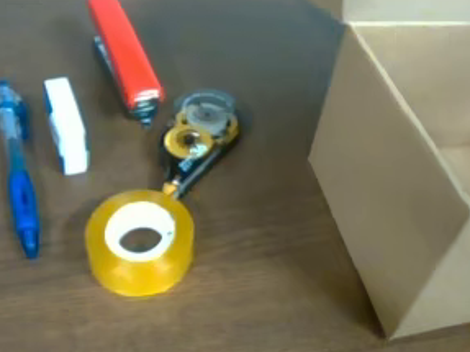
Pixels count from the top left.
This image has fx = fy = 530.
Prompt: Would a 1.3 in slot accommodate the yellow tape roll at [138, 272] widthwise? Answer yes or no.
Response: no

